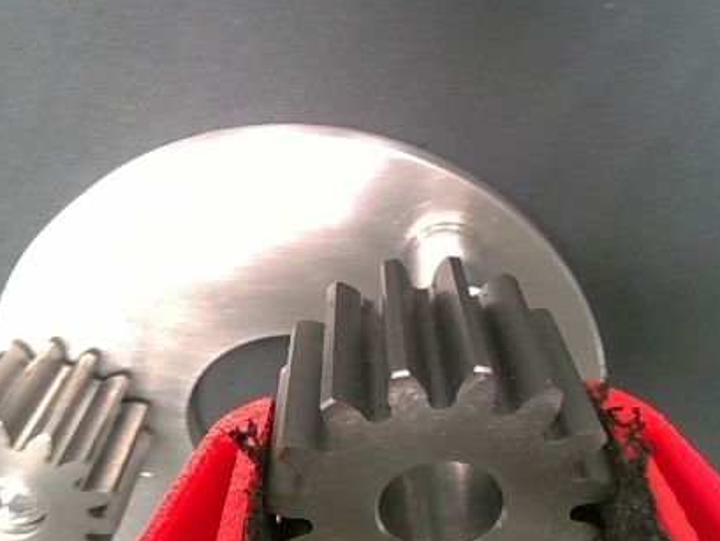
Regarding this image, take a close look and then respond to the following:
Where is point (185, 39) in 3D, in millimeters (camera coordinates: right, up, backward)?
(-32, 42, -121)

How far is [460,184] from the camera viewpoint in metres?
0.130

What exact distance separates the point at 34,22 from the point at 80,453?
0.260 ft

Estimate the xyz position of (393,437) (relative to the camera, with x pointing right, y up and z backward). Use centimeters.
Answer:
(0.4, -1.9, -7.7)

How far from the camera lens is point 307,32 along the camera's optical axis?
12.1 centimetres

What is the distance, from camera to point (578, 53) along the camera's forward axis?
0.404 feet

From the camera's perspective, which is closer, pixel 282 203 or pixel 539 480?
pixel 539 480

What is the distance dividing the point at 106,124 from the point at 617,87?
0.098 meters

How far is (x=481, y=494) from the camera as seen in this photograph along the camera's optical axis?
0.286ft

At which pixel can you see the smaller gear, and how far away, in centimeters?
(440, 457), 7.8 centimeters

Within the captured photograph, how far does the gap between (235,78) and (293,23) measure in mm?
15

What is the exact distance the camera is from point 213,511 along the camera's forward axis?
0.253 feet

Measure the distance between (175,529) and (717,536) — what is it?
0.055 meters

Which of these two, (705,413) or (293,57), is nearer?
(293,57)

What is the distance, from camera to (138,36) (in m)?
0.121

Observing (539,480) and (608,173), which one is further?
(608,173)

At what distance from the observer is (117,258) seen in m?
0.135

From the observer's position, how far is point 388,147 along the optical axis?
127 mm
